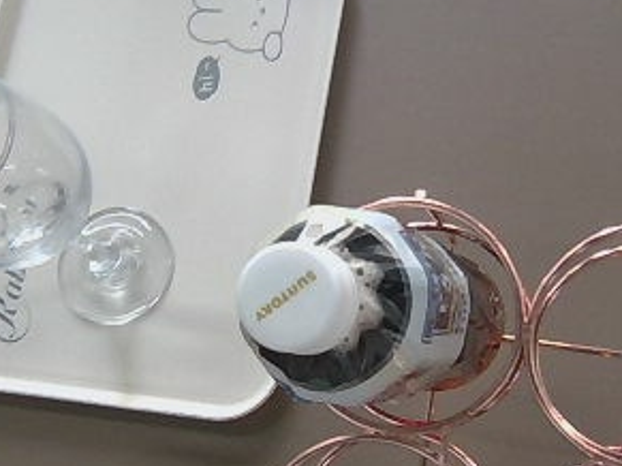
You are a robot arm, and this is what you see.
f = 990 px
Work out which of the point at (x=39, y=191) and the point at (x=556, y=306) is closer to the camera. the point at (x=39, y=191)
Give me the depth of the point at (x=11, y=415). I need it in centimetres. Around 57.6 cm.
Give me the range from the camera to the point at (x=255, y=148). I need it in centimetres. Roughly 59.7 cm.
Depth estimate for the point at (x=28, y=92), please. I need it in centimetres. The depth is 63.5 cm.
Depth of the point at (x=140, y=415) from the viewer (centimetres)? Roughly 56.3 cm from the viewpoint.
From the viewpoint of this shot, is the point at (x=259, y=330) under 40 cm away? Yes
